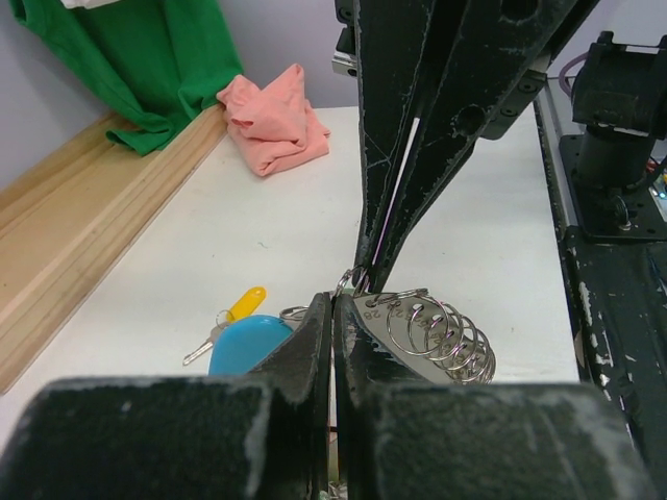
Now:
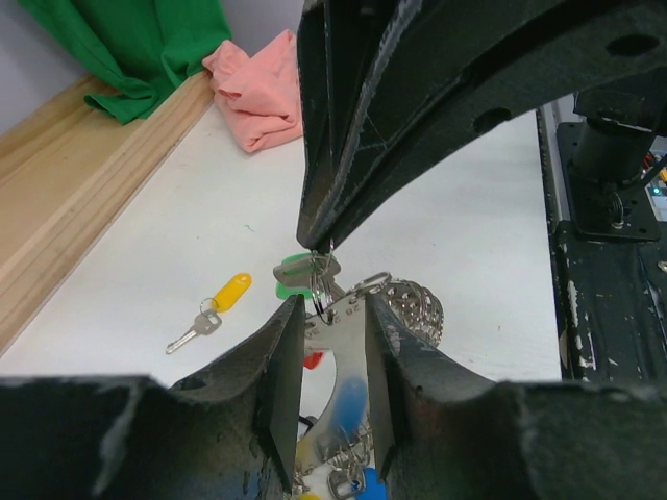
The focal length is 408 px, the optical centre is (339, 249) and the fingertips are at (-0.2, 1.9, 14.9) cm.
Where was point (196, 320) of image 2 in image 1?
[212, 332]
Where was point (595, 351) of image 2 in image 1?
[611, 348]
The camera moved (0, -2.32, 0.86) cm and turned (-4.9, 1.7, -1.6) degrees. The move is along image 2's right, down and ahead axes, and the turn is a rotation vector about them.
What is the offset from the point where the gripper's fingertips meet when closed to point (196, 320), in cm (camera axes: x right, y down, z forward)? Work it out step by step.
In image 1: (212, 332)
Lens distortion: small
With the camera's turn undone = (212, 332) rotated by (4.9, -1.7, 1.6) degrees = (199, 293)
Disparity in y = 293 - 320 = -27 px
Pixels from centre = 293 - 249 = 44 px
Depth = (focal length × move down - pixels from centre × move ahead) / disparity = (408 × (-2.32) - 44 × 0.86) / (-27) = (-946.56 - 37.84) / (-27) = -984.4 / (-27) = 36.5 cm
Right of the camera = (x - centre x) × depth / focal length = (196 - 339) × 36.5 / 408 = -12.8 cm
Down from the camera = (y - centre y) × depth / focal length = (320 - 249) × 36.5 / 408 = 6.4 cm
Offset = (right, down, depth) - fingertips = (-12.8, 6.4, 36.5) - (-0.2, 1.9, 14.9) = (-12.6, 4.5, 21.6) cm
Between the fingers? no
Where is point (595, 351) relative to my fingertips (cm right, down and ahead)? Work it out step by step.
In image 1: (611, 348)
Lens distortion: small
With the camera's turn undone = (611, 348) rotated by (4.9, -1.7, 1.6) degrees = (587, 317)
Disparity in y = 317 - 351 = -34 px
Pixels from centre = 317 - 249 = 68 px
Depth = (focal length × move down - pixels from centre × move ahead) / disparity = (408 × (-2.32) - 68 × 0.86) / (-34) = (-946.56 - 58.48) / (-34) = -1005.04 / (-34) = 29.6 cm
Right of the camera ≈ 18.8 cm
Down from the camera ≈ 7.6 cm
Offset = (right, down, depth) - fingertips = (18.8, 7.6, 29.6) - (-0.2, 1.9, 14.9) = (19.0, 5.7, 14.7) cm
Between the fingers? no
